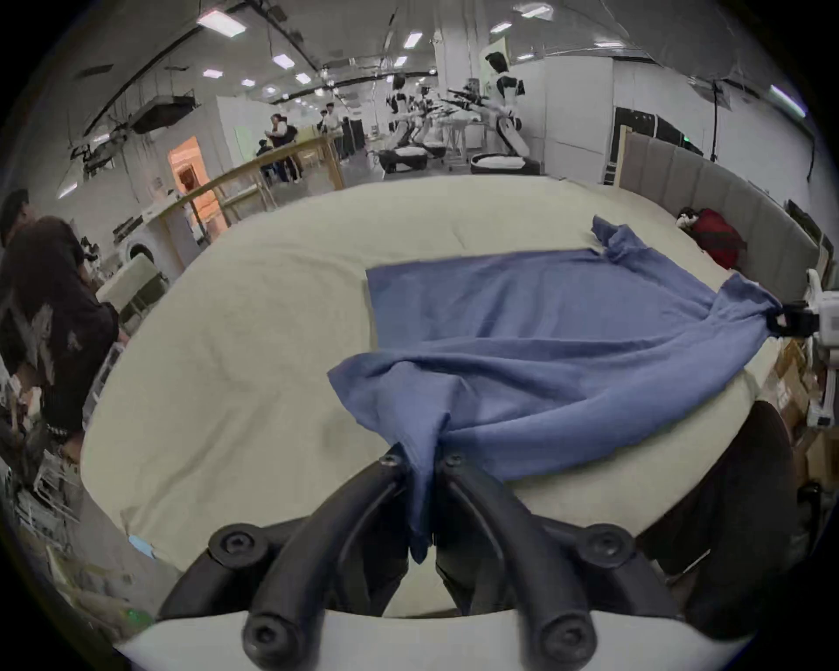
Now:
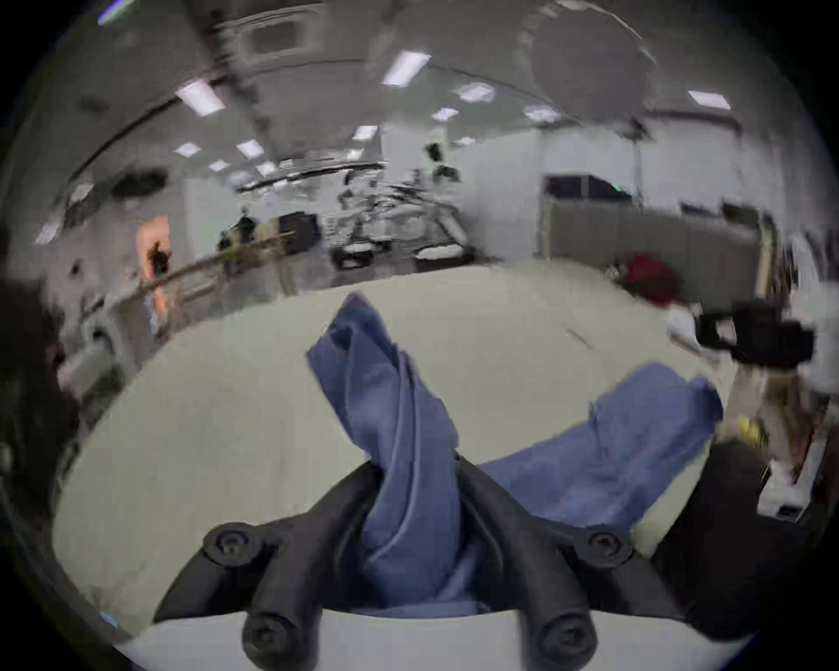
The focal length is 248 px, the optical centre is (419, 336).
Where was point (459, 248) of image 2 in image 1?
[520, 160]
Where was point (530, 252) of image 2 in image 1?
[596, 178]
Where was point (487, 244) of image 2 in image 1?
[550, 162]
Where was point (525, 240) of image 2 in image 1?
[589, 165]
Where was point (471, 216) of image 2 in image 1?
[533, 132]
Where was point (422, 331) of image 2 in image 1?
[513, 219]
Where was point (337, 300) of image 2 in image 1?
[409, 188]
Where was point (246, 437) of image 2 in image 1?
[338, 300]
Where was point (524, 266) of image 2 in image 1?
[597, 186]
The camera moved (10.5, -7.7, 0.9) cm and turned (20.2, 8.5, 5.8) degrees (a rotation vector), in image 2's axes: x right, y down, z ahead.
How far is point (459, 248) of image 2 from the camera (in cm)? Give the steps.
In image 1: (520, 160)
Lens distortion: too large to triangulate
Depth by eye: about 254.3 cm
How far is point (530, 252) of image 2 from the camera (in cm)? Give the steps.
In image 1: (596, 178)
Lens distortion: too large to triangulate
Depth by eye: about 269.7 cm
